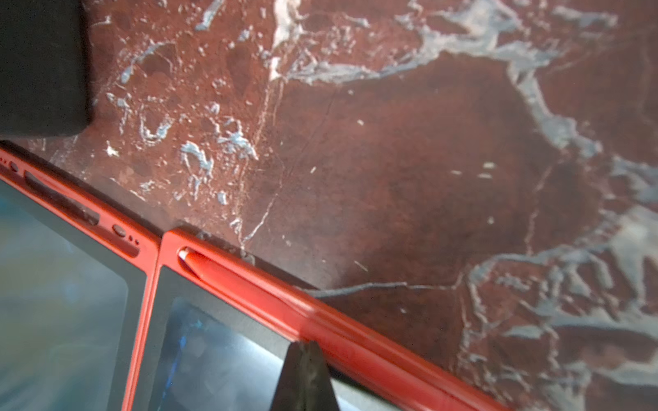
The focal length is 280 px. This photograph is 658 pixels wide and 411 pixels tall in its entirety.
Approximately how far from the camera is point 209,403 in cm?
11.6

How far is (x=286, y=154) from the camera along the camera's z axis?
9.7 cm

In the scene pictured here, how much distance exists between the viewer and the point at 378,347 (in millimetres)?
94

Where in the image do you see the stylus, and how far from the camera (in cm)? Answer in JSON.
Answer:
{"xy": [256, 293], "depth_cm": 10.3}

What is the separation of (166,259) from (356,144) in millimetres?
90

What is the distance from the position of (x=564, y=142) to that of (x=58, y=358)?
9.42 inches

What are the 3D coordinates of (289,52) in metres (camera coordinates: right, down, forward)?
(-0.014, -0.049, 0.092)

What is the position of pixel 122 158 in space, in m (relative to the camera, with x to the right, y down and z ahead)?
(-0.094, -0.020, 0.116)

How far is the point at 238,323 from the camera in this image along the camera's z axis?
0.349 feet

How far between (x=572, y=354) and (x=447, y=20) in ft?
0.303

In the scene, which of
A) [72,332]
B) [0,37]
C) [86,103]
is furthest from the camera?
[72,332]

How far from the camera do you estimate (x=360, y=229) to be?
0.094m

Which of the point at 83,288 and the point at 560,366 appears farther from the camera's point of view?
the point at 83,288

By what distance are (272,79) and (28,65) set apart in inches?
3.62

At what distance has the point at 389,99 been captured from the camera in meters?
0.086

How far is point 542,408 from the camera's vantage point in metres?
0.088

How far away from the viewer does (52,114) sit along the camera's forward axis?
9.9cm

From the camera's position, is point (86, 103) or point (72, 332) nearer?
point (86, 103)
